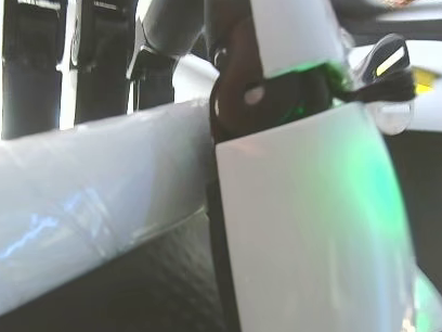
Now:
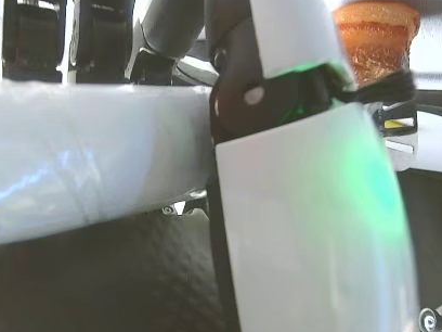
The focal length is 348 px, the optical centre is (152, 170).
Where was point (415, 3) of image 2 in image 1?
out of view
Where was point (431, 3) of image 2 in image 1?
out of view
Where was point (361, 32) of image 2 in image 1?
out of view
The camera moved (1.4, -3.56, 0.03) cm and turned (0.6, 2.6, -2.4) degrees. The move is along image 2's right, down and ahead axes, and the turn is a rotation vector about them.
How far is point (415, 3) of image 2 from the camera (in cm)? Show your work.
Match in image 1: out of view, so can't triangulate
Estimated depth ≈ 15.1 cm
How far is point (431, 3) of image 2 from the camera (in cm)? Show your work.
Match in image 1: out of view, so can't triangulate
Estimated depth ≈ 14.8 cm
